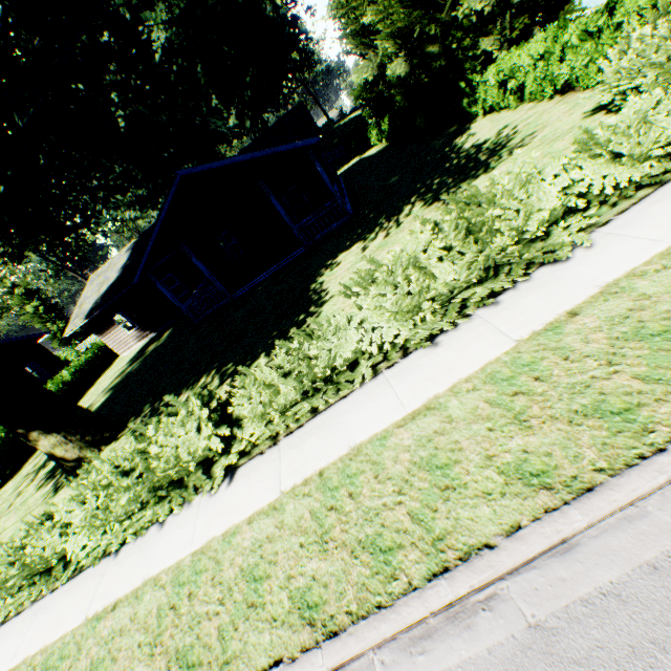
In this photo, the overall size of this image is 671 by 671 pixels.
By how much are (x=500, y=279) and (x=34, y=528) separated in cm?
1024

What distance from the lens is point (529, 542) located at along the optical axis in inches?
112

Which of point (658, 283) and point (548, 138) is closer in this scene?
point (658, 283)

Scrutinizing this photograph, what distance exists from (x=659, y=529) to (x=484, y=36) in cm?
1926

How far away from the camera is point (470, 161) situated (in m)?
11.8

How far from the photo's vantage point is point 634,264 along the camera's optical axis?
172 inches

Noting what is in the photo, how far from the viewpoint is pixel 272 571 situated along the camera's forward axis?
161 inches

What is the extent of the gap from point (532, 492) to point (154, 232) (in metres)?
17.1

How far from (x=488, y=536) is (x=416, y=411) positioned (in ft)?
5.86

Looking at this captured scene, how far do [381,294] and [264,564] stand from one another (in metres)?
4.25

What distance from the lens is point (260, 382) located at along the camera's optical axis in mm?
6047

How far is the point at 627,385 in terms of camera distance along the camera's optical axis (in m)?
3.33

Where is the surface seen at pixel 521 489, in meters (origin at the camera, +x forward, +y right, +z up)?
(3.19, 1.77, -1.46)

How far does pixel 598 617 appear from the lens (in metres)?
2.41

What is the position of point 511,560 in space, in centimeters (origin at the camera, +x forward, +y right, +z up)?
(285, 149, -191)

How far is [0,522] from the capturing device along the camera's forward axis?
40.7 feet

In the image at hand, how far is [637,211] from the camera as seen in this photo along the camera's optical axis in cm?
505

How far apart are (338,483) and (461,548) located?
180cm

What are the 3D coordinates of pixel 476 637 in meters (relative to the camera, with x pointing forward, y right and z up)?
(2.70, 1.14, -2.44)

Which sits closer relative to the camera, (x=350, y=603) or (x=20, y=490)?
(x=350, y=603)

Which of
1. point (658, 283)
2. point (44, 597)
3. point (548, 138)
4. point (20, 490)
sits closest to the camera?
point (658, 283)

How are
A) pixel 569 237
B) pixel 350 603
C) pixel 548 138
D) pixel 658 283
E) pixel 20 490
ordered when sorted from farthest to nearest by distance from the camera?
pixel 20 490
pixel 548 138
pixel 569 237
pixel 658 283
pixel 350 603

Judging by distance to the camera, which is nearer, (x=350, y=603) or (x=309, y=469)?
(x=350, y=603)
